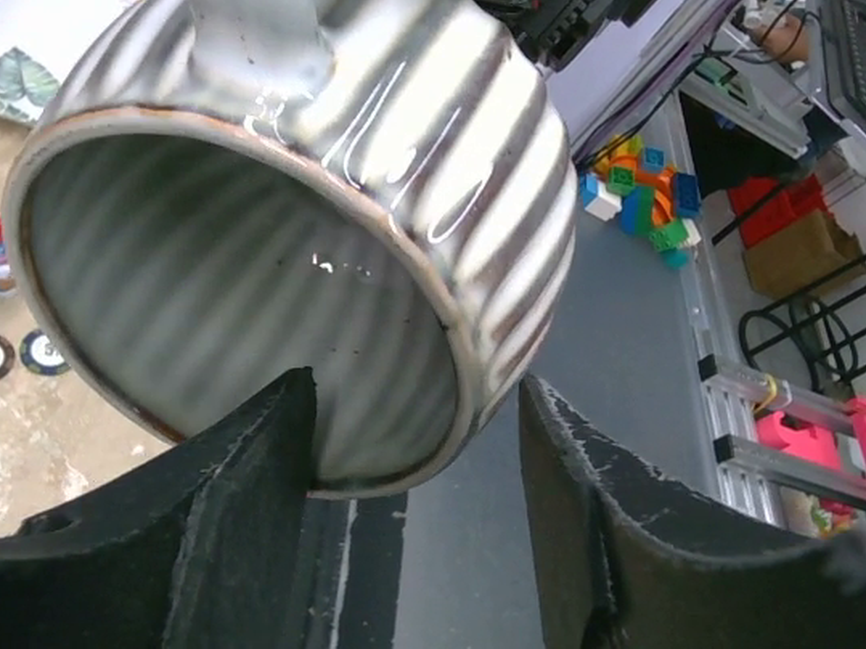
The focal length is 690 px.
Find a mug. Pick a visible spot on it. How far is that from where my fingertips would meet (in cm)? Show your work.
Where the fingertips would meet: pixel (415, 383), depth ~ 14.8 cm
Mug: pixel (363, 82), depth ~ 9.9 cm
Forward = object depth - fingertip depth = 9.9 - 14.8 = -4.9 cm
Right of the fingertips ~ -0.5 cm
Down from the fingertips ~ -5.1 cm
Distance = sqrt(forward**2 + right**2 + down**2) = sqrt((-4.9)**2 + (-0.5)**2 + (-5.1)**2) = 7.1 cm
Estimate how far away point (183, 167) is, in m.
0.14
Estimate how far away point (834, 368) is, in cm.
258.5
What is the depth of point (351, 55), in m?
0.10
